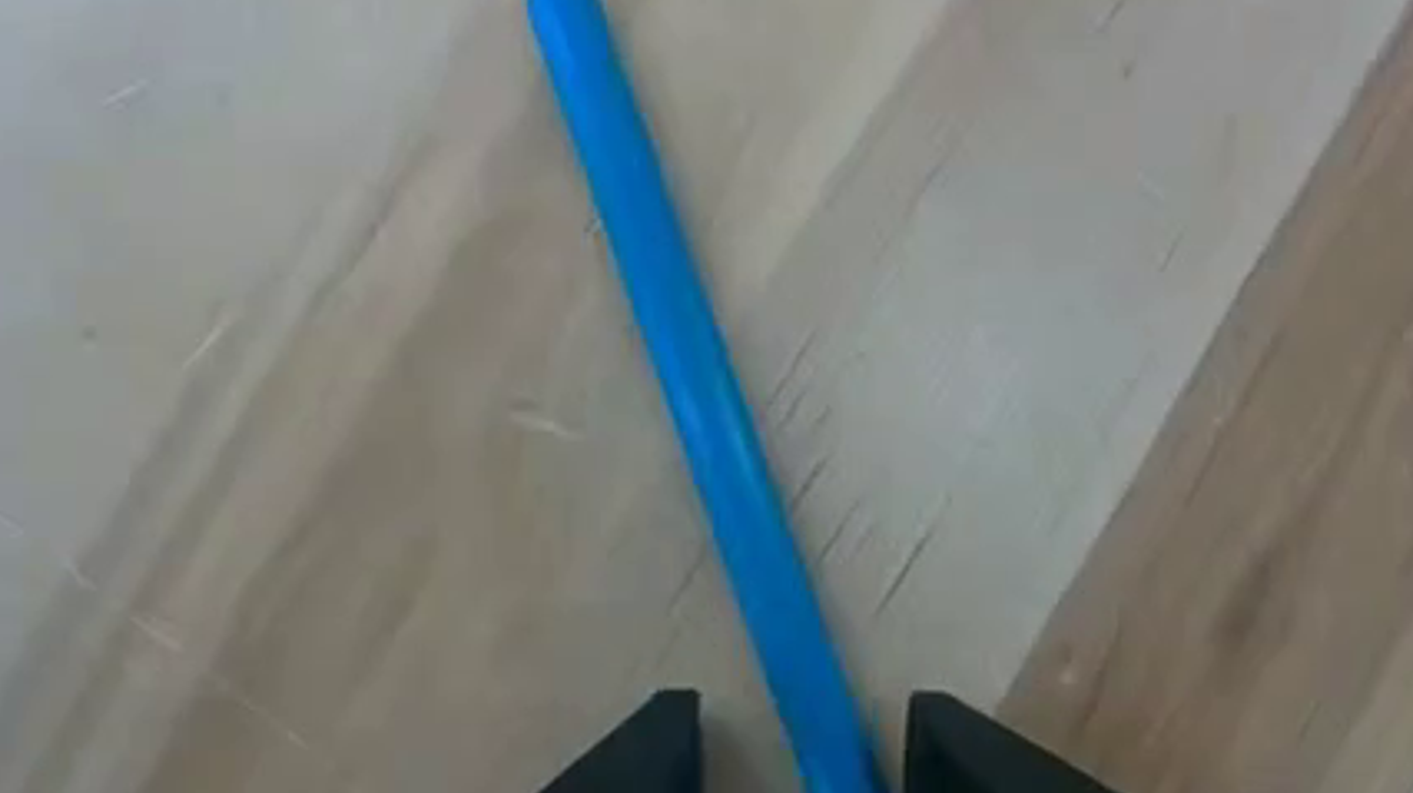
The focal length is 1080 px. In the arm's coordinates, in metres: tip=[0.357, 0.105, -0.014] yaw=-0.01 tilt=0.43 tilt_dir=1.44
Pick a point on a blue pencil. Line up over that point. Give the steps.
Blue pencil: at (731, 522)
Where the gripper would land: (819, 746)
Offset right in the picture ≈ -0.009 m
Offset up in the picture ≈ 0.023 m
Picture right, in the arm's axes = (cos(yaw), sin(yaw)) = (cos(-0.01), sin(-0.01)) = (1.000, -0.010)
Picture up, in the arm's axes = (-sin(yaw), cos(yaw)) = (0.010, 1.000)
Move = offset right × picture right + offset up × picture up = -0.009 × (1.000, -0.010) + 0.023 × (0.010, 1.000) = (-0.009, 0.023) m
Goal = tip + move = (0.357, 0.105) + (-0.009, 0.023) = (0.348, 0.128) m
Length of the move = √((-0.009)² + 0.023²) = 0.025 m
Already lined up (within 0.02 m)? 0.025 ≥ 0.02, so no
